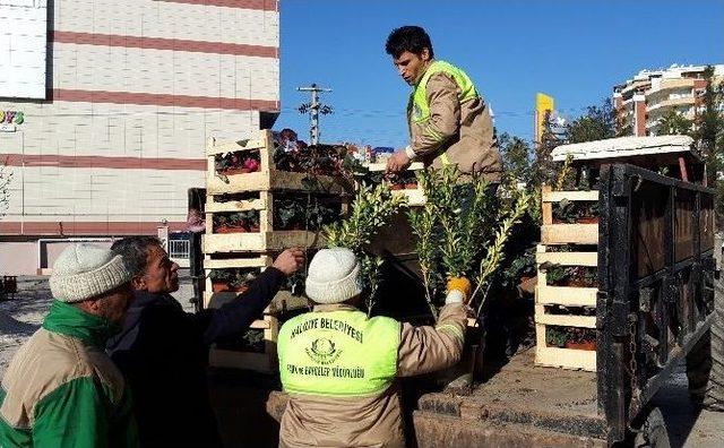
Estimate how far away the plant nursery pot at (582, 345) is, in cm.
440.6
